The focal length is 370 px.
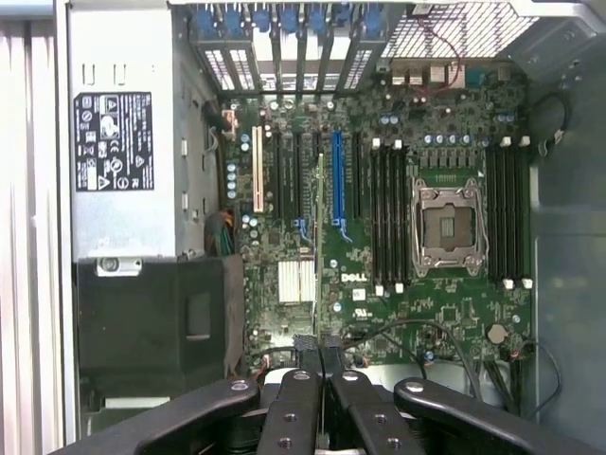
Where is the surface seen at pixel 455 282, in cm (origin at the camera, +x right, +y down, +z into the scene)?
(16.3, 5.4, 39.4)

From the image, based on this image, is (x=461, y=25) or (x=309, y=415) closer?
(x=309, y=415)

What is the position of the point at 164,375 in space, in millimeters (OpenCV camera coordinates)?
(-91, 95, 244)

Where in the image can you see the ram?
(321,238)

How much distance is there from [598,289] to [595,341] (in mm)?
45

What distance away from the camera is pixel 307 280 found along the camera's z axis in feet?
1.257

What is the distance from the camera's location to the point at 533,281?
39.3 cm

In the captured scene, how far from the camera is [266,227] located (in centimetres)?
38.8

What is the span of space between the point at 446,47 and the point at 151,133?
269 millimetres

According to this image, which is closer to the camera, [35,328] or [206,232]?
[206,232]

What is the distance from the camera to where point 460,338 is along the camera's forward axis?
0.395 meters

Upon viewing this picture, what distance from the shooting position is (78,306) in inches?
9.38

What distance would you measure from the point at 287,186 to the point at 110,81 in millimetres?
191

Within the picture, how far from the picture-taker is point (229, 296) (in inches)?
11.39

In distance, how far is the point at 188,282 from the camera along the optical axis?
24.8 centimetres

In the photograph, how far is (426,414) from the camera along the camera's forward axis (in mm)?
93

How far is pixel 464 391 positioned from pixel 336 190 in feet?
0.861

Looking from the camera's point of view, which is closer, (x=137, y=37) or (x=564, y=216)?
(x=137, y=37)
